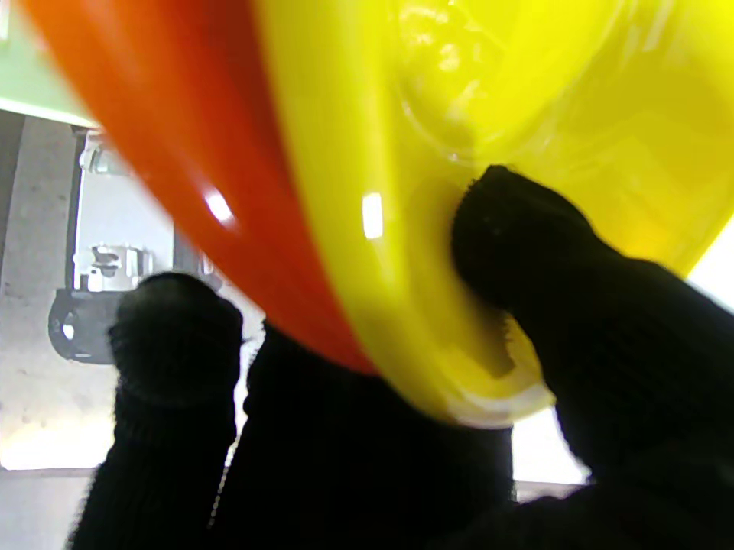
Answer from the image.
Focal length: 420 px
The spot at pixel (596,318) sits 6.5 centimeters from the camera.
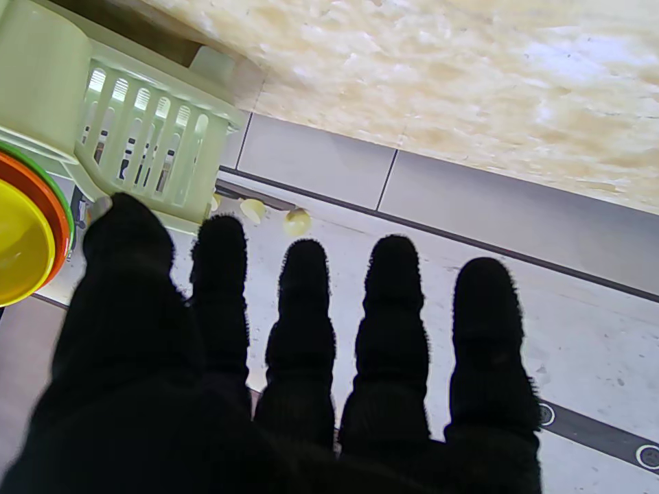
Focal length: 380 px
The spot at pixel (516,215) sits 52.4 centimeters from the camera.
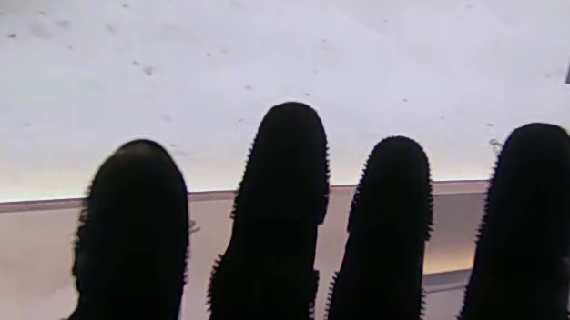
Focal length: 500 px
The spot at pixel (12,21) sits 39.9 centimeters from the camera.
